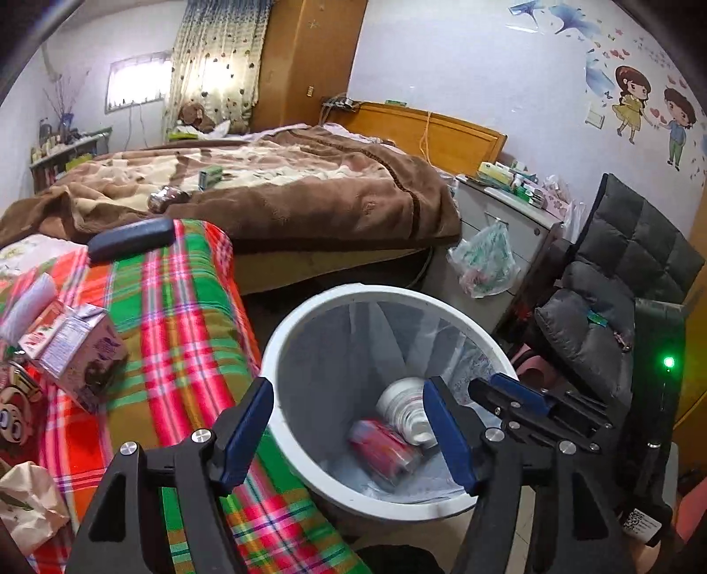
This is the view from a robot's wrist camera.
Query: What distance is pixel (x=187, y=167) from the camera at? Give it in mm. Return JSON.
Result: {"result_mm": 850}
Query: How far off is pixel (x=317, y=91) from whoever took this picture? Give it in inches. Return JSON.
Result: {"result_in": 61.6}
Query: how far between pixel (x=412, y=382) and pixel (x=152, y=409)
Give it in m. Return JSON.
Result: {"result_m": 0.290}
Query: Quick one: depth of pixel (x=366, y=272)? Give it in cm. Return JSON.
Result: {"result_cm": 94.7}
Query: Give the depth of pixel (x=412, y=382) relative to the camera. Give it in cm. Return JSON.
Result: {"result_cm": 33.4}
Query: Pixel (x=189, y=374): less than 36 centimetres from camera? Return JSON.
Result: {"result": true}
